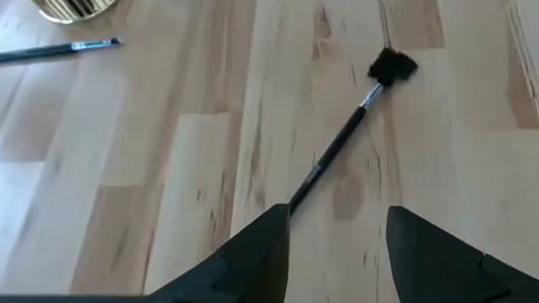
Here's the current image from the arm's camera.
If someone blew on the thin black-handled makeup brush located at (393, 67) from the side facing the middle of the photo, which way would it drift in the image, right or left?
Right.

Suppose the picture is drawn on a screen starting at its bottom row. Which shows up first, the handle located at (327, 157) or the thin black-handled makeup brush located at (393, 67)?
The handle.

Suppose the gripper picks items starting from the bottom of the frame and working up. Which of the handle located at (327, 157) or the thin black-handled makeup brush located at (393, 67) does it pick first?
The handle.

